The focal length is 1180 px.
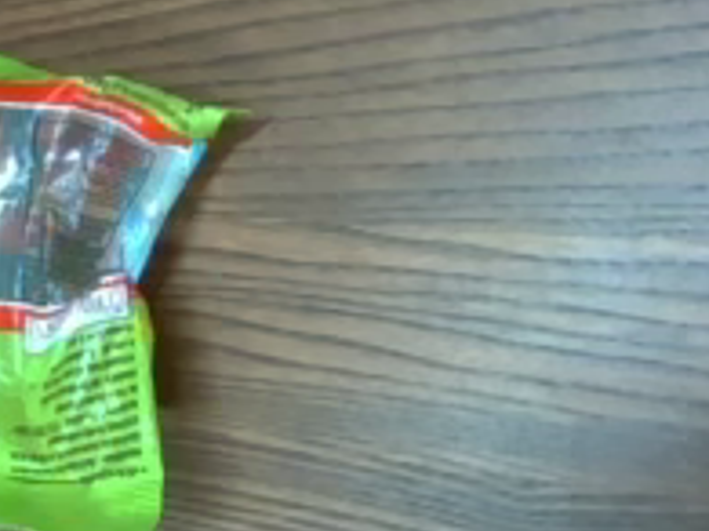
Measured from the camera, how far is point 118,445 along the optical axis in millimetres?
360

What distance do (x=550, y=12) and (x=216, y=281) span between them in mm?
133

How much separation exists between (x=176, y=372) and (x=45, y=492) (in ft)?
0.205

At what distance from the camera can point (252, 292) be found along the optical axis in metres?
0.393

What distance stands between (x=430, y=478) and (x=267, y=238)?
92mm

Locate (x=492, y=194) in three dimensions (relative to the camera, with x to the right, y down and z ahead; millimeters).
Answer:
(39, -21, 374)

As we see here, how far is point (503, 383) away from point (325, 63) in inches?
4.56

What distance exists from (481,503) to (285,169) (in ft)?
0.399

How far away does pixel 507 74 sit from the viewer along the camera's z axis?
0.376 meters

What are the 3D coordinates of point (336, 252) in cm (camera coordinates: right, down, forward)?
(-0.8, -0.4, 38.6)

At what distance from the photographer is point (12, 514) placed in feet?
1.198

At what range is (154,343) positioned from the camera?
0.401 m

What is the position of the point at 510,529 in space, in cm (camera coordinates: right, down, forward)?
(4.4, 7.9, 36.8)

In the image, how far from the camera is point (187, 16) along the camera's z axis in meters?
0.404

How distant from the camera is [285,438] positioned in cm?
38.7

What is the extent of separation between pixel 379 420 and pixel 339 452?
0.66 inches

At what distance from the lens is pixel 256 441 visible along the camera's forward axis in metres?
0.390

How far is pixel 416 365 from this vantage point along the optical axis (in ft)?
1.239
